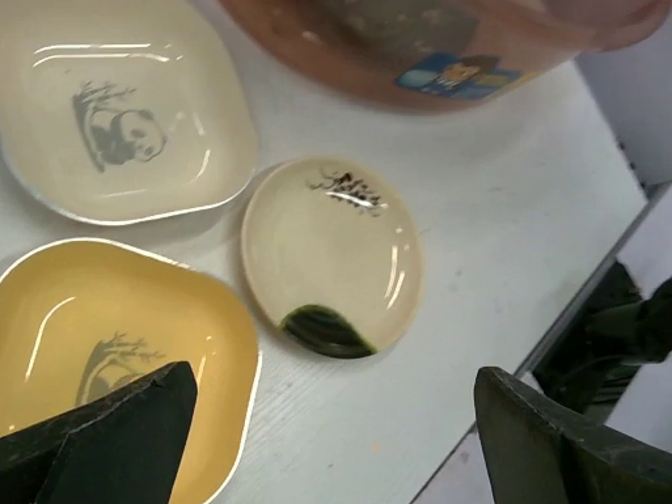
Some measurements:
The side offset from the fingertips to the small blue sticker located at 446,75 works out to 7.3 cm right.
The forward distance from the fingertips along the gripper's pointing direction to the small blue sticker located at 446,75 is 29.3 cm.
